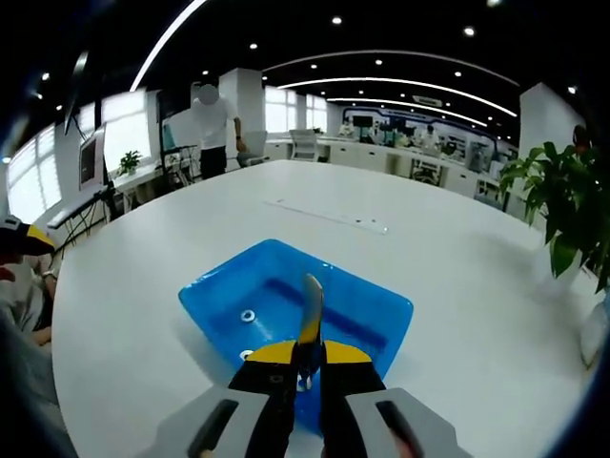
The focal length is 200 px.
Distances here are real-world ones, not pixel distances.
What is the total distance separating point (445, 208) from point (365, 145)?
2.007 m

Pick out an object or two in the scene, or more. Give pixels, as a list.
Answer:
- tweezers (312, 316)

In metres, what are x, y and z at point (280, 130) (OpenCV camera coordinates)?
(-0.703, -2.924, 4.637)

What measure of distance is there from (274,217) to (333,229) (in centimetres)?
12.3

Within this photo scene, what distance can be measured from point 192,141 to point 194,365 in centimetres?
441.5

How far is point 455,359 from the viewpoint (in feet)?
0.445

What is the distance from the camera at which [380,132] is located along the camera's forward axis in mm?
4433

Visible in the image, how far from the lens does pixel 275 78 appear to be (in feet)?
11.583

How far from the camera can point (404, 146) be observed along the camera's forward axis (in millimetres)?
4105

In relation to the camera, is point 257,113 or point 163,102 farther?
point 257,113

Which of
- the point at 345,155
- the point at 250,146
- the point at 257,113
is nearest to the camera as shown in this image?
the point at 250,146

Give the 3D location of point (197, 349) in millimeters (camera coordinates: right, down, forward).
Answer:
(-106, 103, 153)

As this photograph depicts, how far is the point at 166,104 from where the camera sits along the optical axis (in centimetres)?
112.6

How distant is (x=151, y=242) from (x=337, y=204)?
420mm

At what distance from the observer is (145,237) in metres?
0.336

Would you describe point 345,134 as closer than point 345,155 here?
No

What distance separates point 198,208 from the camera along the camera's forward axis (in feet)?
1.492

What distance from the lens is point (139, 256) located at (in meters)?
0.276
